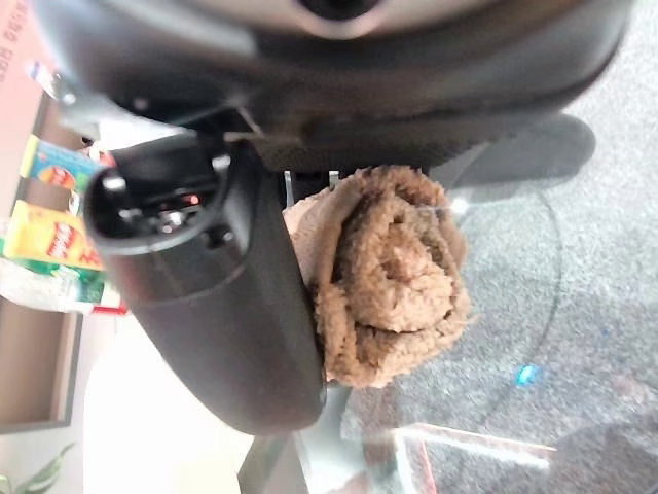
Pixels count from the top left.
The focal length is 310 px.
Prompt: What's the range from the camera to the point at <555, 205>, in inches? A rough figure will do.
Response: 20 inches.

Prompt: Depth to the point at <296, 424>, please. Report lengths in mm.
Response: 90 millimeters.

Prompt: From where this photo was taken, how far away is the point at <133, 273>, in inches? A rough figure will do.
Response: 2 inches.

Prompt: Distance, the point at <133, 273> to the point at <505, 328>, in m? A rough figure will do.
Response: 0.58 meters.

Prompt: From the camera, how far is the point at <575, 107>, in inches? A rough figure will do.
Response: 20 inches.

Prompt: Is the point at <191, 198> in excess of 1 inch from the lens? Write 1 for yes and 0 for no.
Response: 1

